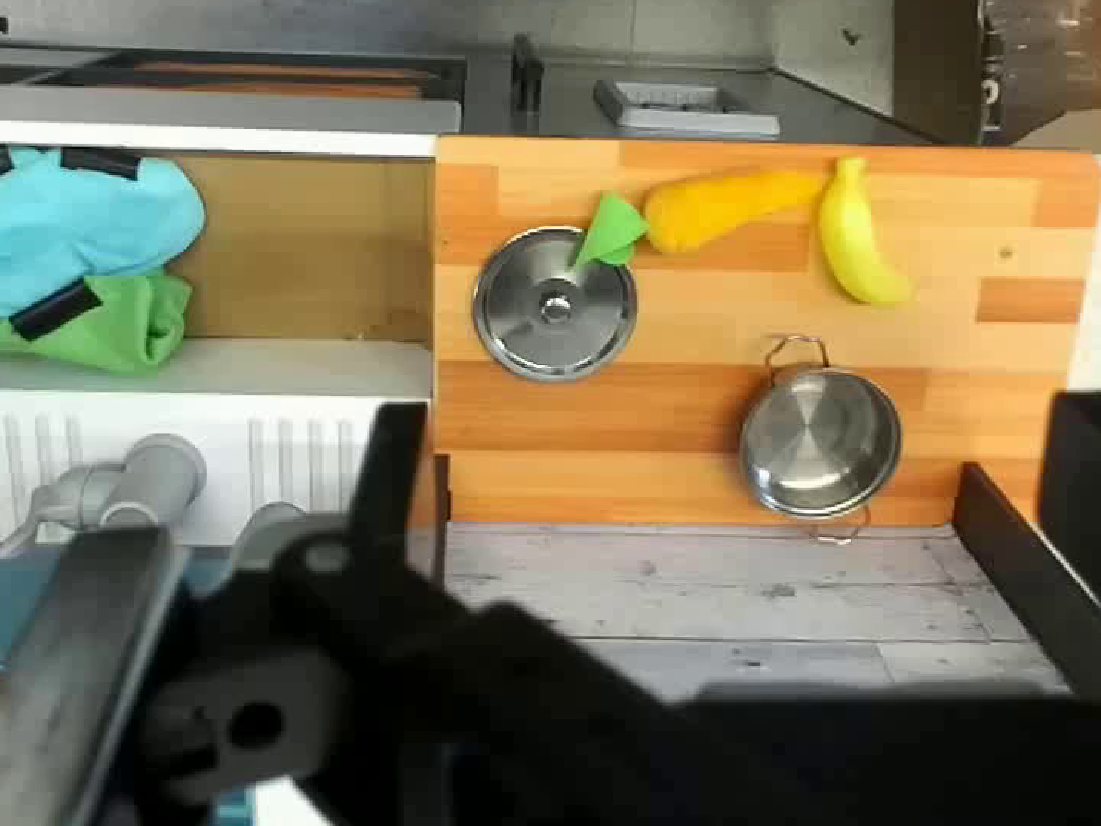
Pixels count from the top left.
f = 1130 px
How much jaw opening does the metal pot seen at (820, 430) require in m? No need to be exact.
around 0.10 metres
What's the depth of the metal pot seen at (820, 430) in this frame in m? No need to be exact.
around 0.70 metres
